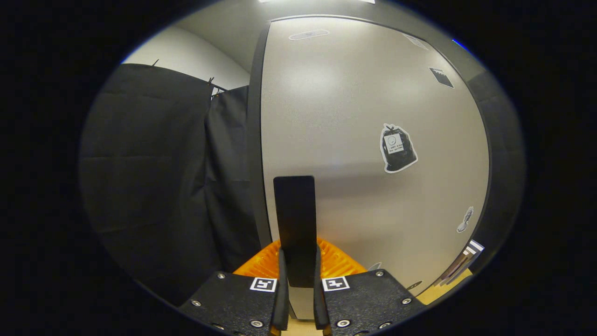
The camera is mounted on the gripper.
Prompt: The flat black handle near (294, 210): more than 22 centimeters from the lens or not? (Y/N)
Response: N

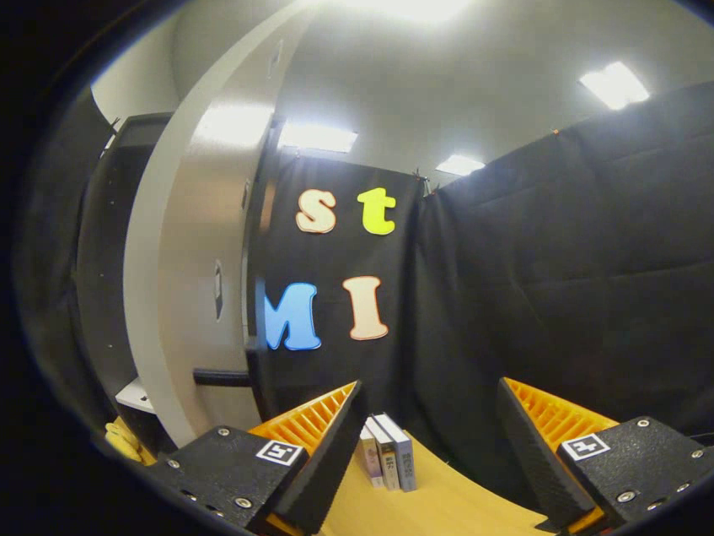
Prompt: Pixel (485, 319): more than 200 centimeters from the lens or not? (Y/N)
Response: N

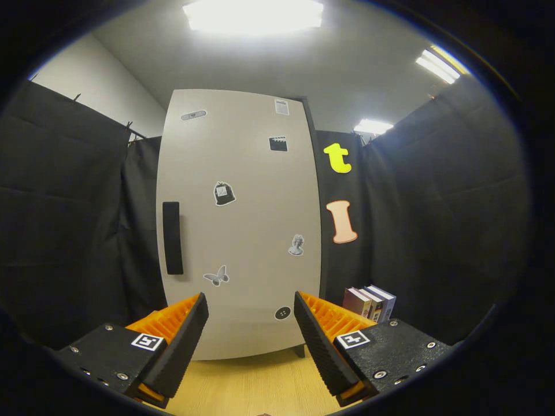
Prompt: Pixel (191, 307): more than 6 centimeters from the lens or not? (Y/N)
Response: Y

